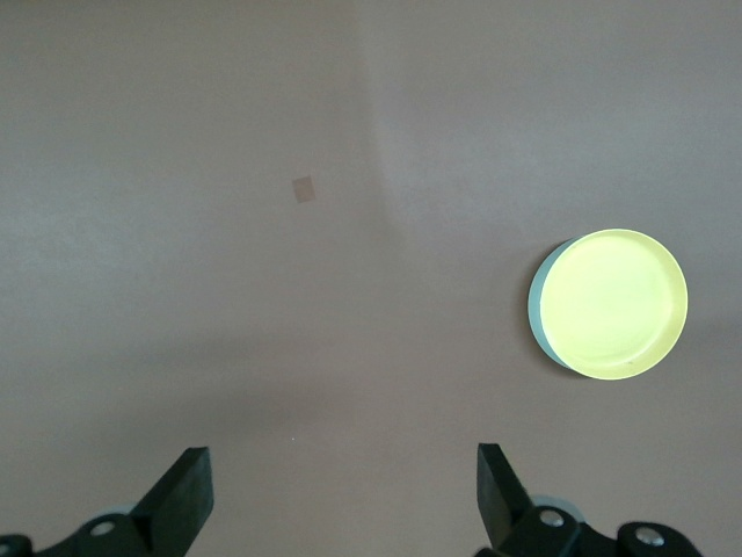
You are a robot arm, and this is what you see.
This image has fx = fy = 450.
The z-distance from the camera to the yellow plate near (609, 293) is 56.8 centimeters.
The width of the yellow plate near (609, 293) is 19.8 centimeters.
